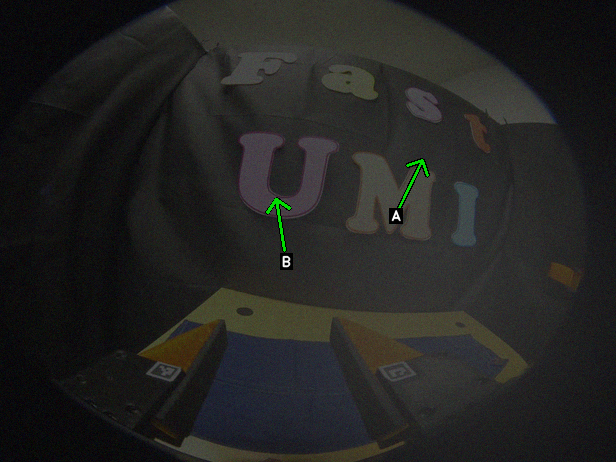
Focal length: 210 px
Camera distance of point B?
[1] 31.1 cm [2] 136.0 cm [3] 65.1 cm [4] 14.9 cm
[3]
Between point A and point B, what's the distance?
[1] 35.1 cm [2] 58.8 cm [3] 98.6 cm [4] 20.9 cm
[2]
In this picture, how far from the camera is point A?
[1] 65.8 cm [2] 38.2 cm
[1]
